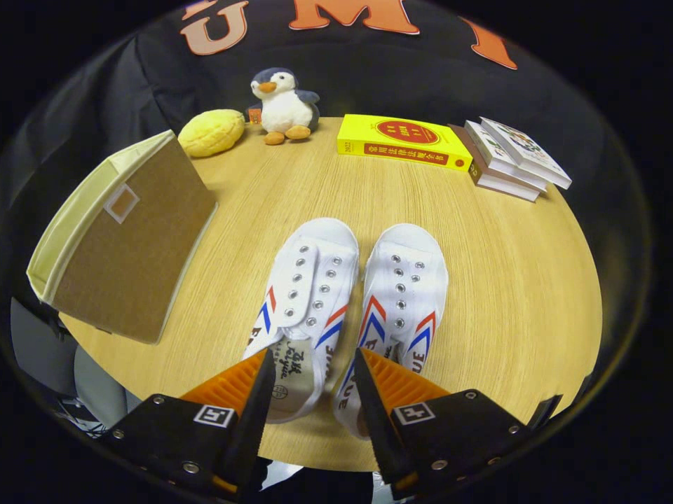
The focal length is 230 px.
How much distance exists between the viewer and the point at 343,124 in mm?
421

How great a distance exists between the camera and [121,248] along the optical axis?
0.150m

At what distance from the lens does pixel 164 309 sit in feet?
0.728

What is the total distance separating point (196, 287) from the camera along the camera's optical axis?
0.834 feet

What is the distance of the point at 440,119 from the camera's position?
0.518 metres

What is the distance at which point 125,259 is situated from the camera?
15.8 centimetres

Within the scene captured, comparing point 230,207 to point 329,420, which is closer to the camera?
point 329,420

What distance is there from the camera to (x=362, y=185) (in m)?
0.350

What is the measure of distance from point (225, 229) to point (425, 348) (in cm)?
30.7

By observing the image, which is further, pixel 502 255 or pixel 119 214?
pixel 502 255

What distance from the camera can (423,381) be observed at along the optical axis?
0.094 metres

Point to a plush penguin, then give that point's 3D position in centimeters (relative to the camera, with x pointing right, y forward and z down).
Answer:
(284,106), at (-9.8, 38.4, -35.4)

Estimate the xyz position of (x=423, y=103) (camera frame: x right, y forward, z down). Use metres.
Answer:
(0.265, 0.496, -0.491)

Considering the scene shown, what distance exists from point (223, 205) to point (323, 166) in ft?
0.628

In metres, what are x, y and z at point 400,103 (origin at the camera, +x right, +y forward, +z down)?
(0.203, 0.520, -0.500)

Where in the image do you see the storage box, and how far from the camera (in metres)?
(125,245), 0.156 metres

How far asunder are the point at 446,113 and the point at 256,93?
1.687ft

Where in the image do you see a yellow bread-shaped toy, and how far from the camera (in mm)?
(211,133), 388 mm

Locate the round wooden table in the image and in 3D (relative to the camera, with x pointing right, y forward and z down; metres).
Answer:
(487, 295), at (0.187, 0.234, 0.057)

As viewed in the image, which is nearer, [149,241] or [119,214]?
[119,214]

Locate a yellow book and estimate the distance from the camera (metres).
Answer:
(403,142), 0.367 metres

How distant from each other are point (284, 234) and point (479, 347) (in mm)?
292
